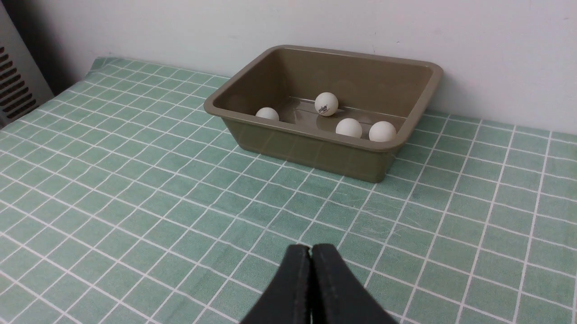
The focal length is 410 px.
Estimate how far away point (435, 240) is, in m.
0.488
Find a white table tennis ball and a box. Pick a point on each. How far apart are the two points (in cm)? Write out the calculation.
White table tennis ball: at (325, 101), depth ~ 69.1 cm
Box: at (383, 87), depth ~ 67.5 cm
Difference across the image ~ 9.7 cm
Depth difference = 69.1 - 67.5 = 1.6 cm
Straight-line distance = sqrt(difference across the image**2 + depth difference**2) = sqrt(9.7**2 + 1.6**2) = 9.8 cm
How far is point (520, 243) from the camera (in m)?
0.471
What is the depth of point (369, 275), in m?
0.461
